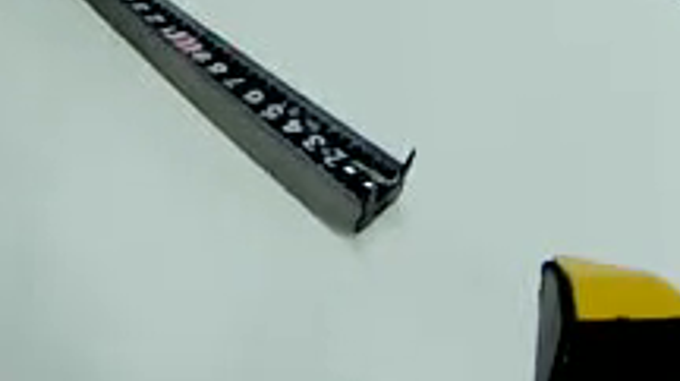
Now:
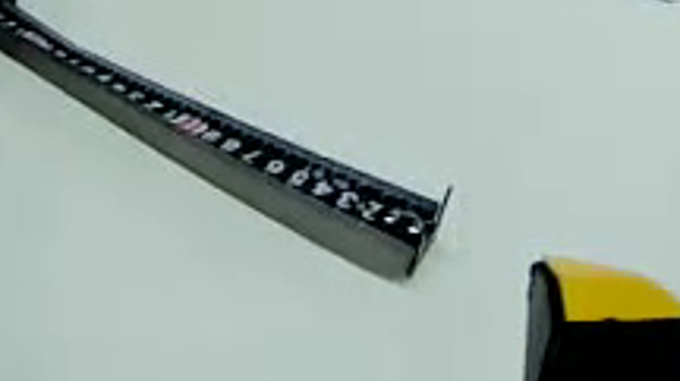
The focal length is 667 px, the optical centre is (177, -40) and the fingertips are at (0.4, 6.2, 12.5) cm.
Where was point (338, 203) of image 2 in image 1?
[304, 143]
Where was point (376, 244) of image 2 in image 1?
[330, 191]
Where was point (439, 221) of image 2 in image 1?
[399, 183]
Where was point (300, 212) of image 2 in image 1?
[267, 146]
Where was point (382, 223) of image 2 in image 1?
[340, 172]
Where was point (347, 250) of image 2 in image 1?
[303, 192]
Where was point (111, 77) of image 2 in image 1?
out of view
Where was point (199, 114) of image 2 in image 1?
[196, 34]
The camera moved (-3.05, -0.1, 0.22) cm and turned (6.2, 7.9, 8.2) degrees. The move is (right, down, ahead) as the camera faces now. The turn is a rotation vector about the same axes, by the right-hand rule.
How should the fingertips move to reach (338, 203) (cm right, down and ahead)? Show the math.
In image 1: (304, 143)
Lens distortion: noticeable, but triangulation still works here
Corrected for the turn = (304, 143) rotated by (-6.2, -7.9, -8.2) degrees = (244, 205)
Disparity in x = 244 - 338 = -94 px
Pixels from centre = 244 - 177 = 67 px
Depth = (focal length × move right - pixels from centre × move ahead) / disparity = (667 × (-3.05) - 67 × 0.22) / (-94) = (-2034.35 - 14.74) / (-94) = -2049.09 / (-94) = 21.8 cm
Right of the camera ≈ 5.6 cm
Down from the camera ≈ 8.5 cm
Offset = (right, down, depth) - fingertips = (5.6, 8.5, 21.8) - (0.4, 6.2, 12.5) = (5.2, 2.3, 9.3) cm
Would the fingertips close on that exact spot? no
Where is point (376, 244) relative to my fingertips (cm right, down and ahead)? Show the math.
In image 1: (330, 191)
Lens distortion: too large to triangulate
Depth ≈ 19.5 cm
Right of the camera ≈ 6.4 cm
Down from the camera ≈ 9.2 cm
Offset = (right, down, depth) - fingertips = (6.4, 9.2, 19.5) - (0.4, 6.2, 12.5) = (6.0, 3.0, 7.0) cm
Would the fingertips close on that exact spot? no
